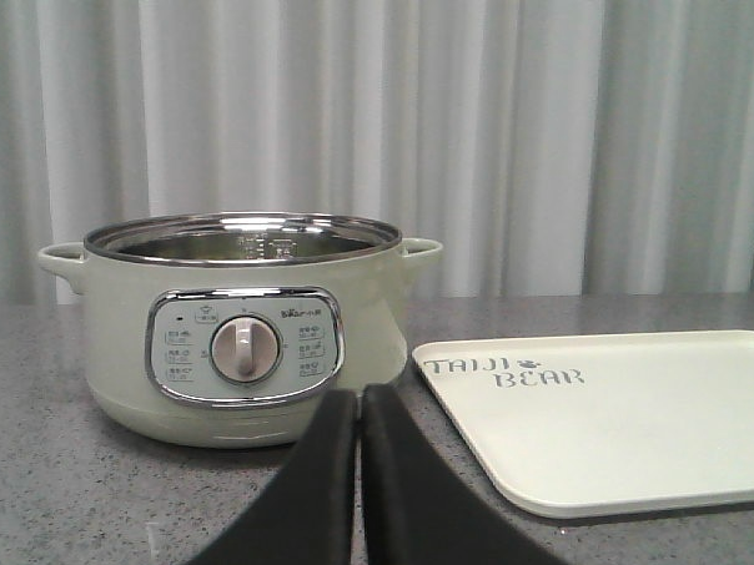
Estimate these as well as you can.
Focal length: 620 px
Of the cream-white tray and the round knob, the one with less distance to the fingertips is the round knob.
